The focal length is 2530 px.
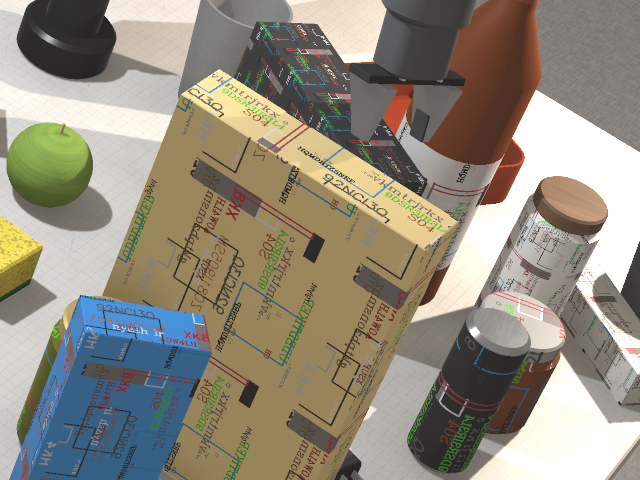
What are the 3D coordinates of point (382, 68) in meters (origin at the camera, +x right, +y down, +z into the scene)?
(0.044, -0.120, 1.770)

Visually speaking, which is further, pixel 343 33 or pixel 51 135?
pixel 343 33

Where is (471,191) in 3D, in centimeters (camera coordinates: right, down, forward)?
(12.4, -4.0, 207.0)

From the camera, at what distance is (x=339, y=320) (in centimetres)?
173.7

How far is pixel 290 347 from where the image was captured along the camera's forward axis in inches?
69.51

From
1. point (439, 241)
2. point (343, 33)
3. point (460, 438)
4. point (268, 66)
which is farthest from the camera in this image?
point (343, 33)

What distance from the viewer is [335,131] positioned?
2029 millimetres

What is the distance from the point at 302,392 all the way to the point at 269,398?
29mm

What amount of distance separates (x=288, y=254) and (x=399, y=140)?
0.36 m

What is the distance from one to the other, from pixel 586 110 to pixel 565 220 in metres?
1.84

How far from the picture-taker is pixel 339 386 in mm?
1759

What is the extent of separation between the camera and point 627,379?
2.12 m

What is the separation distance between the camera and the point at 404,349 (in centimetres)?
208.8

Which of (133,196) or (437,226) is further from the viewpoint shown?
(133,196)

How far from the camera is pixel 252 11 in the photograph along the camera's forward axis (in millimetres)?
2258

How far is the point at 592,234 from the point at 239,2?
1.327 ft

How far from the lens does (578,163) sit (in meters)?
2.42
